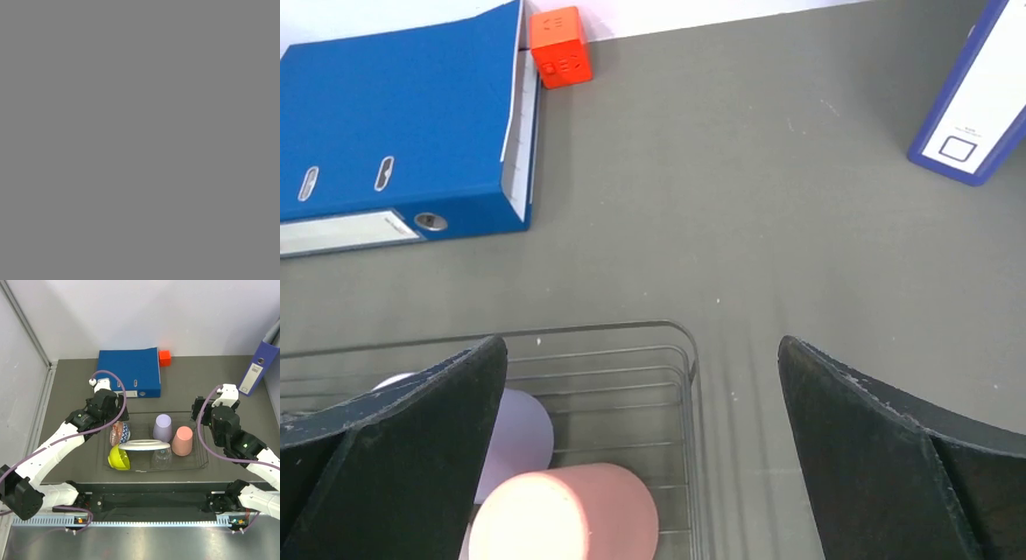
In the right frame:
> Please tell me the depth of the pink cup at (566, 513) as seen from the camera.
Seen from the camera, the pink cup at (566, 513) lies at a depth of 21.6 cm.
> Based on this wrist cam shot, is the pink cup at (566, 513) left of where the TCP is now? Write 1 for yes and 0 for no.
1
